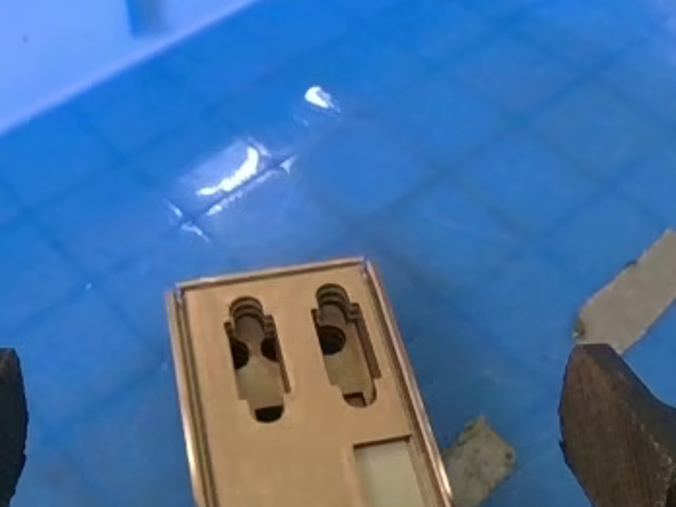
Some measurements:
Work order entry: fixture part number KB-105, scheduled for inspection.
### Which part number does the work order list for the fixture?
The fixture's part number is KB-105.

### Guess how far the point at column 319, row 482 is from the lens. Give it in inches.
6.1

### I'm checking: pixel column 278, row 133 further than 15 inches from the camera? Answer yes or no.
No

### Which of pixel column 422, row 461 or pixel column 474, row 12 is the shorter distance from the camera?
pixel column 422, row 461

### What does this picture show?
It shows a copper-coloured rectangular part with shaped cutouts lying on a shiny blue surface, with dark gripper fingers at the left and right edges.

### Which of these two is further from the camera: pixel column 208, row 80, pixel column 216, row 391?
pixel column 208, row 80

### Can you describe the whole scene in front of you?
A flat, tan or copper-coloured piece with two elongated slots and a rectangular recess rests on a glossy blue surface marked with a grid of lines. Bright reflections shine on the surface beyond it, and worn greyish strips or patches lie to its right. My dark gripper fingers are visible at both sides, and a pale area fills the upper left corner.

